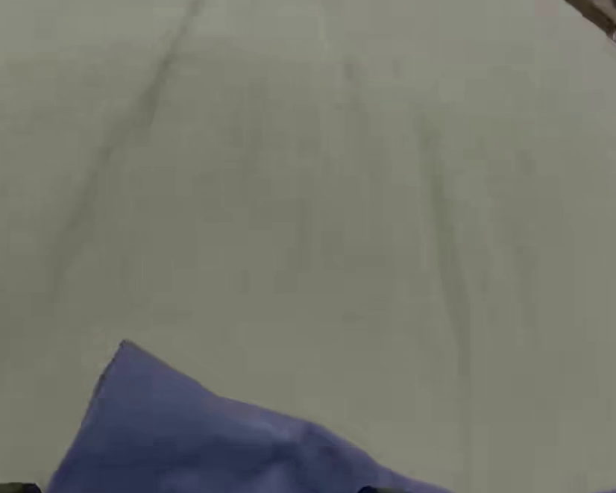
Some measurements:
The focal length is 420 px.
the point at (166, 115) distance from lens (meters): 0.150
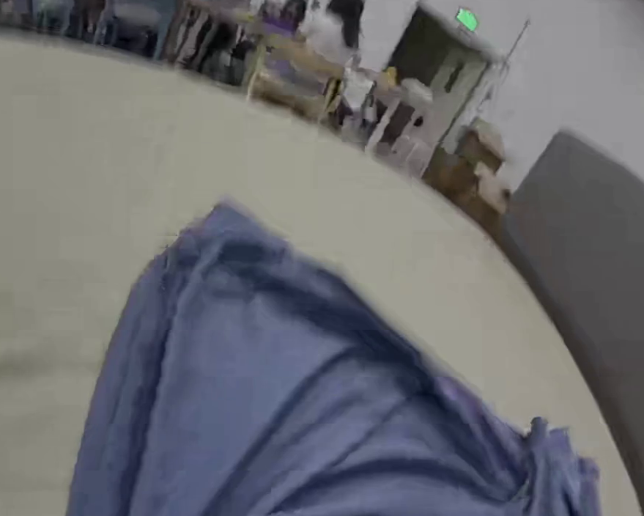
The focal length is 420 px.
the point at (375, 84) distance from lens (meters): 3.139
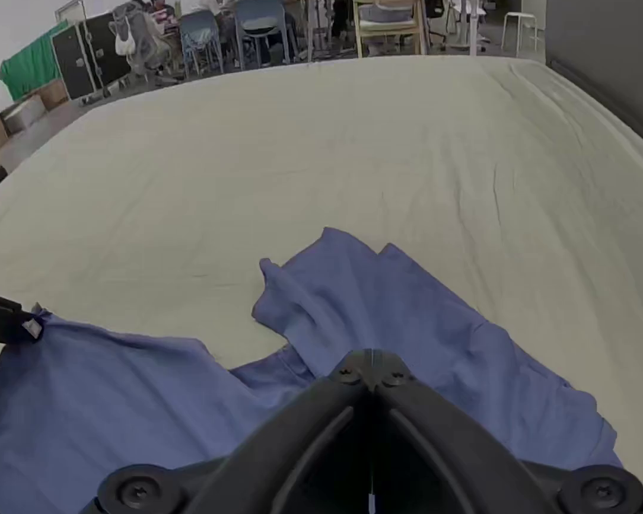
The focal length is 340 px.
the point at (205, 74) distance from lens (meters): 3.595
